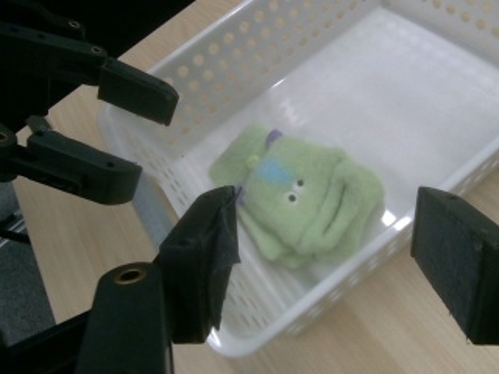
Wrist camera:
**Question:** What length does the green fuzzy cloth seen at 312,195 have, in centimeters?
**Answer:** about 11.9 cm

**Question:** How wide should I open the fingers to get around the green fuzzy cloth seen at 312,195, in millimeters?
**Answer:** about 79 mm

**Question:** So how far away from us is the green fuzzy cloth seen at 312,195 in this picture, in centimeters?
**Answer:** about 21.4 cm

